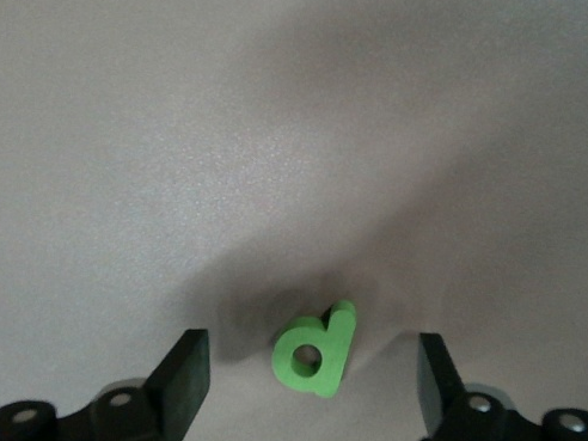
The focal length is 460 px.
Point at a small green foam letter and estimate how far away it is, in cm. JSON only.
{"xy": [329, 332], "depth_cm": 15.0}
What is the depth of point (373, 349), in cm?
15.8
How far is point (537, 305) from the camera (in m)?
0.153
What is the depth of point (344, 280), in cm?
15.5
